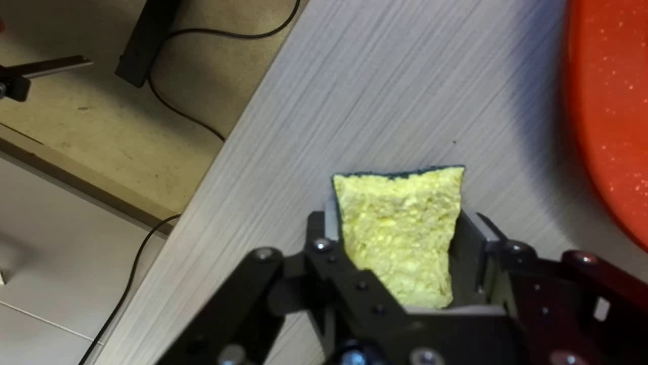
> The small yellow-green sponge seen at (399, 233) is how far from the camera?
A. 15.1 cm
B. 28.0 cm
A
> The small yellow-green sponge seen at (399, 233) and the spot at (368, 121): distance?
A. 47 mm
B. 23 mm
A
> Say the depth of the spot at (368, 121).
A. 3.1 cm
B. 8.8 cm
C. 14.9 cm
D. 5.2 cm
C
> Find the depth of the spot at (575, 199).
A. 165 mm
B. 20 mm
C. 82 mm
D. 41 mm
A
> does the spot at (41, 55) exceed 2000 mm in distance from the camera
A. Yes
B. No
B
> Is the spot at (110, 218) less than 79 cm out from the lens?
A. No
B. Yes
A
